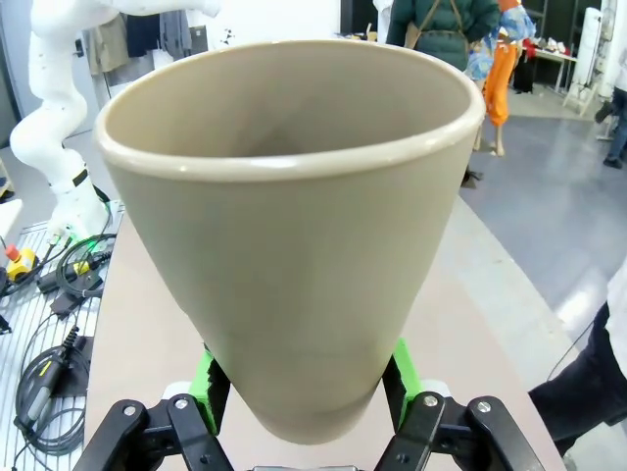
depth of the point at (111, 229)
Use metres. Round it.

0.86

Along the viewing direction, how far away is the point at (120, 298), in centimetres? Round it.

53

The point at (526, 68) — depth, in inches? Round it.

145

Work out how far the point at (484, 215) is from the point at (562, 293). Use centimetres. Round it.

71

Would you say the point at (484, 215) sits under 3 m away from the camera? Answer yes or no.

Yes.

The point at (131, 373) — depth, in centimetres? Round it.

43

